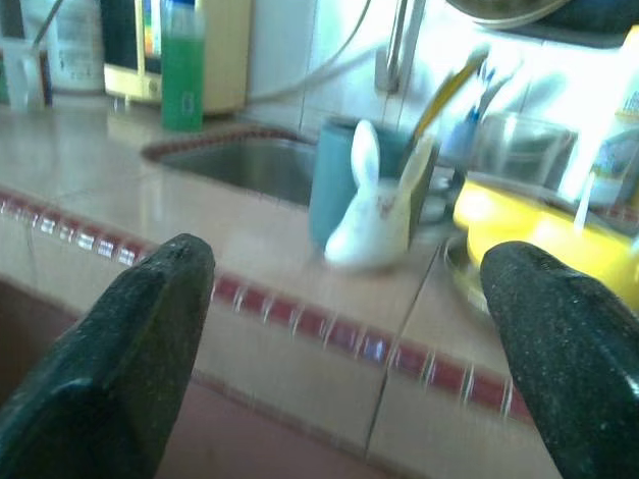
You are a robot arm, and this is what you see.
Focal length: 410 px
- extra depth of the spot at (95, 137) over the spot at (52, 191) (cm): 18
- camera-to-spot at (579, 443) distance (cm): 7
- depth reading for the spot at (418, 154) (cm): 25
- farther target (the spot at (538, 376), the spot at (73, 167)): spot at (73, 167)
- dist the spot at (52, 191) to the spot at (579, 443) (cm): 39
- sensor-to-spot at (228, 362) distance (cm): 26
